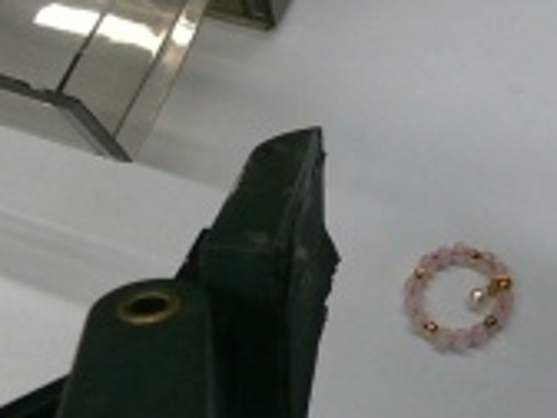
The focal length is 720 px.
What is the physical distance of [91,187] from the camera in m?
0.209

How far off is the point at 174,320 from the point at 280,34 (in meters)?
0.169

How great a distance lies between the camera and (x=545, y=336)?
174 millimetres

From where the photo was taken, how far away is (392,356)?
17.7cm

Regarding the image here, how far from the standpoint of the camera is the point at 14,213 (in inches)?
8.21

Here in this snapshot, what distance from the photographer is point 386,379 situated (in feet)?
0.576

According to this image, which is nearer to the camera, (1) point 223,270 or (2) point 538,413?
(1) point 223,270

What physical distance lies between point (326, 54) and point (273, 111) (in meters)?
0.025

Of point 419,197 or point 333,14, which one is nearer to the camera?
point 419,197

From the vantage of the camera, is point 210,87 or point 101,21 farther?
point 210,87

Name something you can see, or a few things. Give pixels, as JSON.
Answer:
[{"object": "small pink bead ring", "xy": [455, 303]}]

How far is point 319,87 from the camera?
0.213 meters

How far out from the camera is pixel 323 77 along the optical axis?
21.4cm

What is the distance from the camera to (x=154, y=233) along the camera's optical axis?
0.657ft

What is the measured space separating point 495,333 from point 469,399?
0.68 inches

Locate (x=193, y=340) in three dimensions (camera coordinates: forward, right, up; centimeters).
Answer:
(6.4, -0.7, -1.1)

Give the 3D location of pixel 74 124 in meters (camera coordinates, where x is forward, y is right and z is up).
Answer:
(0.157, -0.041, 0.018)
